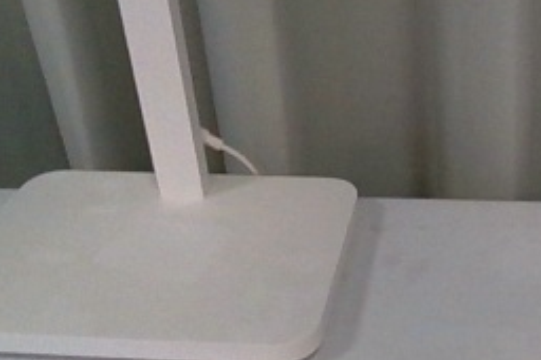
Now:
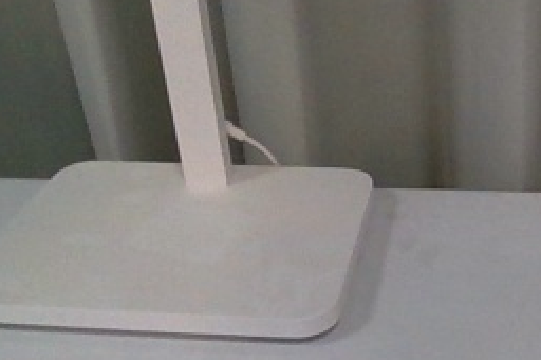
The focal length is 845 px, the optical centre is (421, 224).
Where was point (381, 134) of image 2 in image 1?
[366, 139]
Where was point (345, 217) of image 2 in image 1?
[328, 231]
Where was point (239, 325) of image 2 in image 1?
[215, 351]
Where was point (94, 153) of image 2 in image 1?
[66, 160]
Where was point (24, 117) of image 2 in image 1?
out of view
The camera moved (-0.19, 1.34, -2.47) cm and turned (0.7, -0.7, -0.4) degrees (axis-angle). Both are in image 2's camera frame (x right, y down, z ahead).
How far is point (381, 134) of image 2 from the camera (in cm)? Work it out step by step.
In image 1: (366, 139)
Lens distortion: small
With the camera's turn undone = (366, 139) rotated by (-0.7, 0.7, 0.4) degrees = (377, 149)
Parallax in y = 149 − 134 = 15 px
Pixels from centre = 149 − 224 = -75 px
Depth = (focal length × move down − pixels from centre × move ahead) ÷ parallax = (845 × 1.34 − (-75) × (-2.47)) ÷ 15 = (1132.3 − 185.25) ÷ 15 = 947.05 ÷ 15 = 63.1 cm
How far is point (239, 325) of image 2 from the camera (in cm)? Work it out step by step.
In image 1: (215, 351)
Lens distortion: small
With the camera's turn undone = (215, 351) rotated by (-0.7, 0.7, 0.4) degrees = (225, 360)
Parallax in y = 360 − 325 = 35 px
Pixels from centre = 360 − 224 = 136 px
Depth = (focal length × move down − pixels from centre × move ahead) ÷ parallax = (845 × 1.34 − 136 × (-2.47)) ÷ 35 = (1132.3 − (-335.92)) ÷ 35 = 1468.22 ÷ 35 = 41.9 cm
